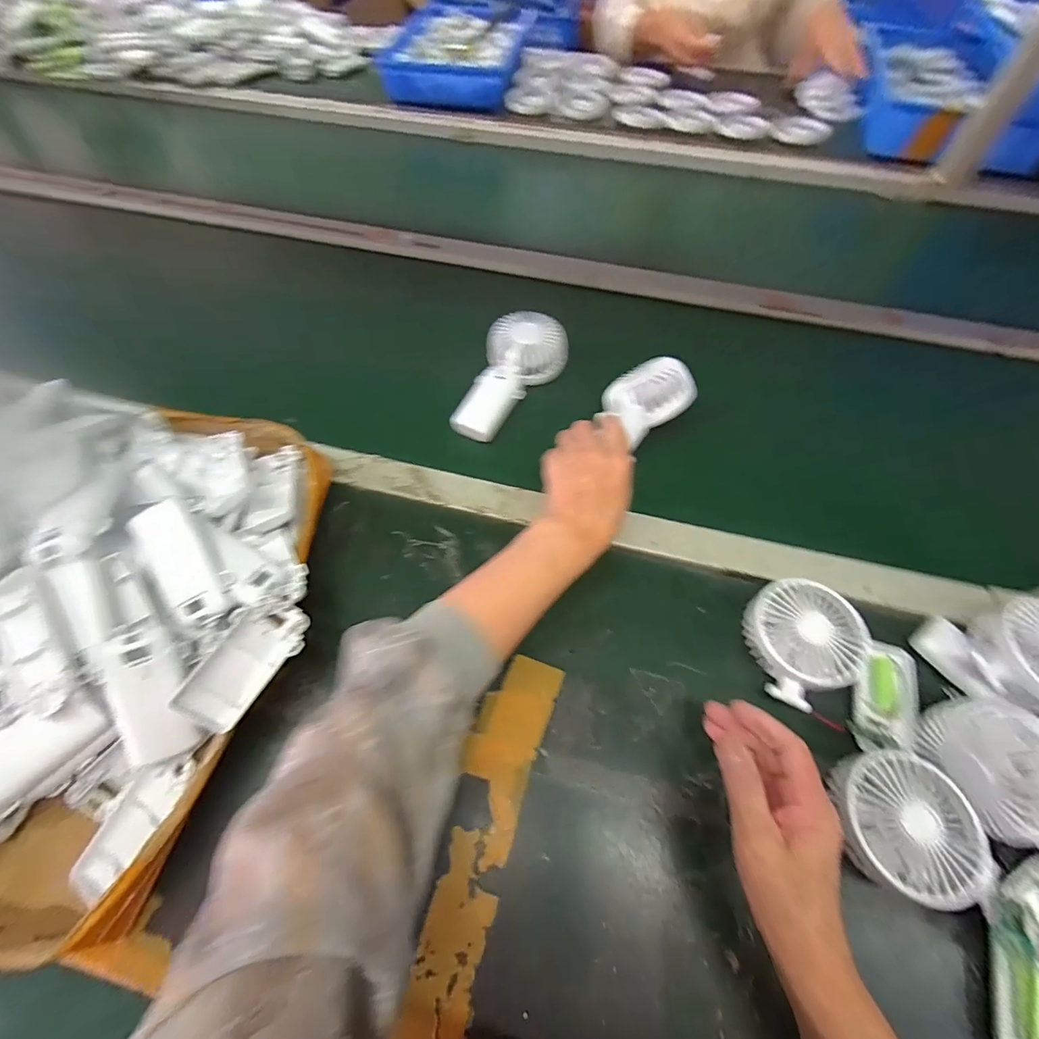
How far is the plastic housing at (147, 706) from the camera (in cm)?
32.9
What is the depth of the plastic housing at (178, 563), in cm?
35.3
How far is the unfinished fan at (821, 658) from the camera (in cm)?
39.3
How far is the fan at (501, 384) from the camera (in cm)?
54.5
